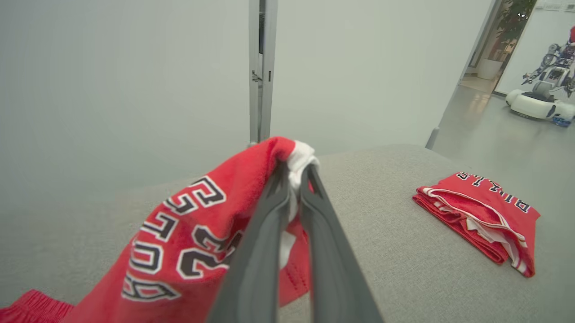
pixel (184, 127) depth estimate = 708 millimetres
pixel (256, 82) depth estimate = 738 millimetres
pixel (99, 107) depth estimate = 584 millimetres
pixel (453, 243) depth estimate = 346 millimetres
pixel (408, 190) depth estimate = 453 millimetres
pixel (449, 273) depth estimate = 301 millimetres
